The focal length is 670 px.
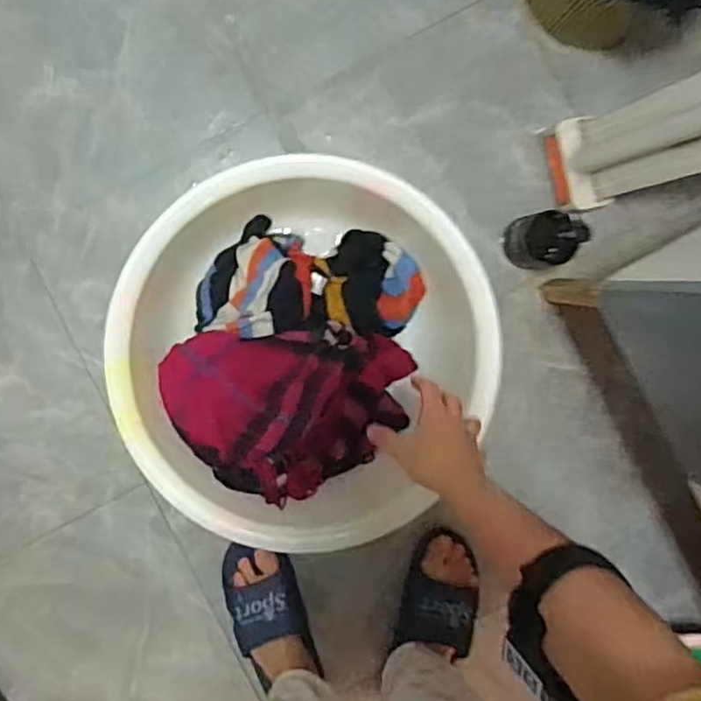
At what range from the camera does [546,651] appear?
0.445 metres

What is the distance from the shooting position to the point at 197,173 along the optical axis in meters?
0.910

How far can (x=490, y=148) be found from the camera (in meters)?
0.951

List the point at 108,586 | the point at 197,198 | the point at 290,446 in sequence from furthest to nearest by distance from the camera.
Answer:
the point at 108,586
the point at 290,446
the point at 197,198

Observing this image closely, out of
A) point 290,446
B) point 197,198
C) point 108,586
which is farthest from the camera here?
point 108,586

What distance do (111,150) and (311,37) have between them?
324mm

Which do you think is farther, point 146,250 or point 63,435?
point 63,435

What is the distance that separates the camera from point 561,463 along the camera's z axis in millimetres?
1001

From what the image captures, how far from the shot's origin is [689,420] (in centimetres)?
66.7

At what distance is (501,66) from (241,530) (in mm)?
721

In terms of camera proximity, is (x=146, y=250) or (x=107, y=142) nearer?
(x=146, y=250)

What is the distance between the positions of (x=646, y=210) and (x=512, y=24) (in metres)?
0.326

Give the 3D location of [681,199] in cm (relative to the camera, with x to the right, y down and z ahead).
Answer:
(47.2, -21.8, 97.6)

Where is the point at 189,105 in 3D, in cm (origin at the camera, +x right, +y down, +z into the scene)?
(-22.5, -34.3, 89.8)

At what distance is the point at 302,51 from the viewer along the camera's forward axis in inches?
35.93

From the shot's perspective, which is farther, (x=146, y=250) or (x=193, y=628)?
(x=193, y=628)

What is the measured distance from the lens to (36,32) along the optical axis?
873mm

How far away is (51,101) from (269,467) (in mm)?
584

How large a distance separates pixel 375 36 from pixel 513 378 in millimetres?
528

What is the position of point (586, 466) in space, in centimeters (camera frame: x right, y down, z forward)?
(33.4, 16.0, 100.2)

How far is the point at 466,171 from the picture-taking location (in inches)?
37.53

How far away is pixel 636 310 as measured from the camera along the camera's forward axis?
65.5 centimetres

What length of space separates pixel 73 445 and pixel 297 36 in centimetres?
66.0
